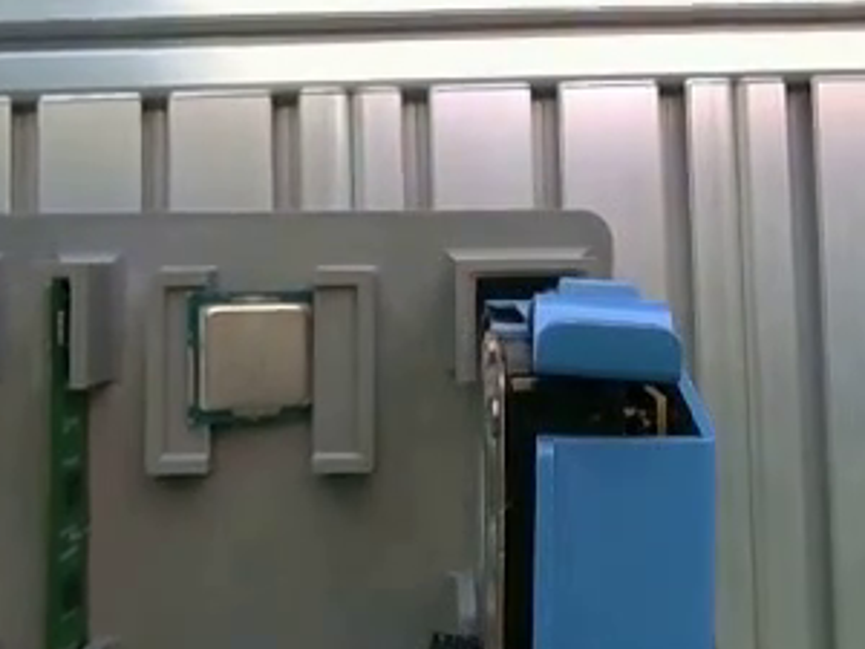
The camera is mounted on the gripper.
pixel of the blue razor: no blue razor visible
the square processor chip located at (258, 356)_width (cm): 3.3
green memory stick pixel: (59, 494)
